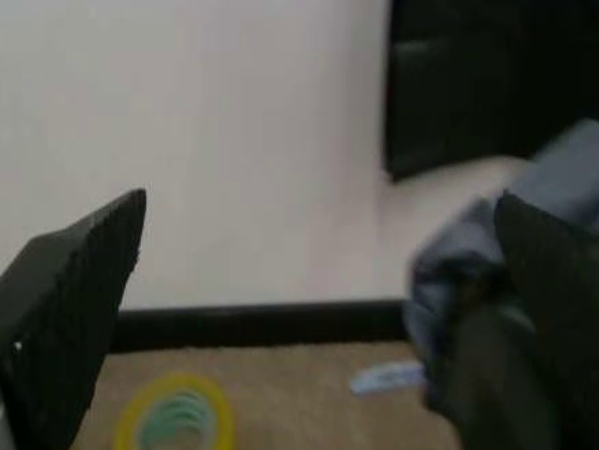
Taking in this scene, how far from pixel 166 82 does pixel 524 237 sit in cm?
40.4

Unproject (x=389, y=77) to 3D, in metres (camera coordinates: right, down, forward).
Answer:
(0.089, -0.110, 0.437)

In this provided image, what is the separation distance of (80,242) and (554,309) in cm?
10.3

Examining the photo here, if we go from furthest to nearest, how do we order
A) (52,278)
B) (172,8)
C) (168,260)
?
(168,260) → (172,8) → (52,278)

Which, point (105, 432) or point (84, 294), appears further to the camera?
point (105, 432)

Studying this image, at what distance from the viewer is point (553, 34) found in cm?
43.8

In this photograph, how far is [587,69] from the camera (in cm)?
45.4

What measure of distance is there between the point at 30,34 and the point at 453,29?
410 mm

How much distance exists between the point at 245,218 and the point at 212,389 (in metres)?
0.147

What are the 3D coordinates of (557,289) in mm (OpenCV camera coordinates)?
(56, 10, 97)

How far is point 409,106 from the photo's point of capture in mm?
447

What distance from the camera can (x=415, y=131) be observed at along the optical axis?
1.505 ft

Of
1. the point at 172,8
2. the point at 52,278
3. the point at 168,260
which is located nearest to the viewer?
the point at 52,278

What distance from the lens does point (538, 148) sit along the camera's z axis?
0.493 metres

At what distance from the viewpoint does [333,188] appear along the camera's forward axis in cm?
51.3

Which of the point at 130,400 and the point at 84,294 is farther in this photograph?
the point at 130,400

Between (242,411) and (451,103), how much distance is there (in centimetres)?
34.0

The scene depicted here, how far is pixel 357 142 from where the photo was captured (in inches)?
19.54

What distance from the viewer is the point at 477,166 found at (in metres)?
0.521

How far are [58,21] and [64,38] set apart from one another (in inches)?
0.53

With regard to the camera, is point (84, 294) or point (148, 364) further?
point (148, 364)

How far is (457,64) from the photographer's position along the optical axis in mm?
440

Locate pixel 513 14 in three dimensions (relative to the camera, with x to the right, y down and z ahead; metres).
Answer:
(0.206, -0.152, 0.427)
